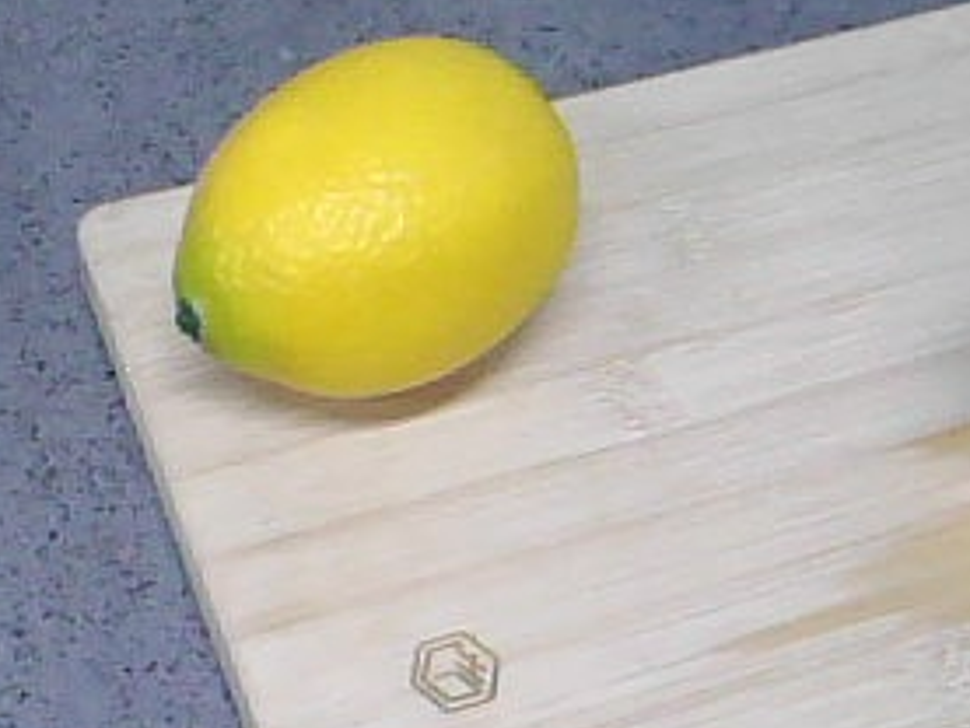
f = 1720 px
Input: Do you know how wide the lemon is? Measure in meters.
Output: about 0.079 m
